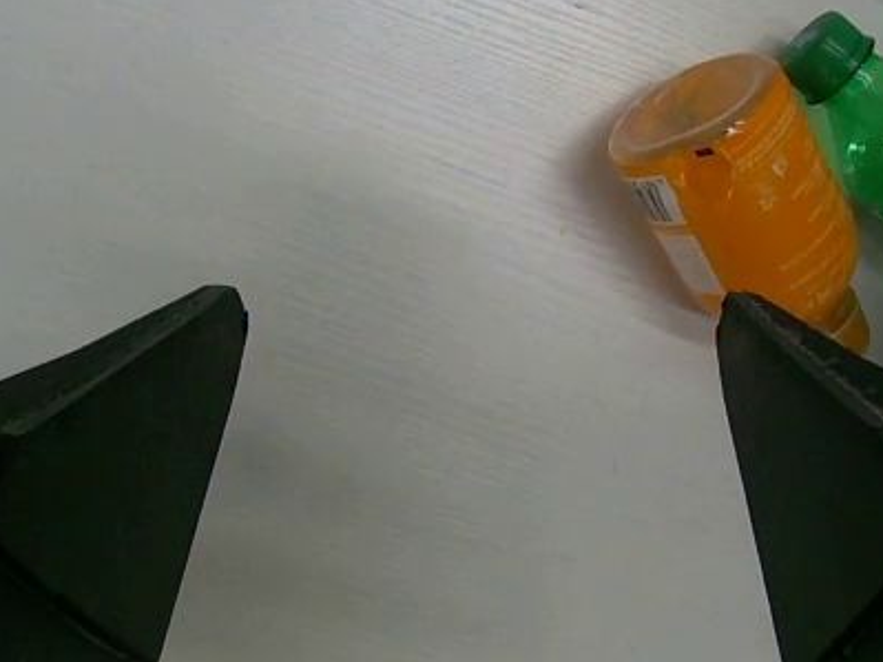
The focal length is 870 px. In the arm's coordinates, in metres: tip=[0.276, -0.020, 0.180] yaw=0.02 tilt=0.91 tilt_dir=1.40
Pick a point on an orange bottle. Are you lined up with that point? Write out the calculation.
Orange bottle: pixel (713, 149)
Where the gripper would land, going straight down: (387, 259)
Error right in the picture: about 0.091 m
Error up in the picture: about 0.036 m
Picture right, in the arm's axes = (cos(yaw), sin(yaw)) = (cos(0.02), sin(0.02)) = (1.000, 0.020)
Picture up, in the arm's axes = (-sin(yaw), cos(yaw)) = (-0.020, 1.000)
Move = error right * picture right + error up * picture up = 0.091 * (1.000, 0.020) + 0.036 * (-0.020, 1.000) = (0.090, 0.038) m
Target = tip + move = (0.276, -0.020) + (0.090, 0.038) = (0.366, 0.018) m
Distance to move = sqrt(0.090^2 + 0.038^2) = 0.098 m
Lined up (within 0.02 m)? 0.098 >= 0.02, so no
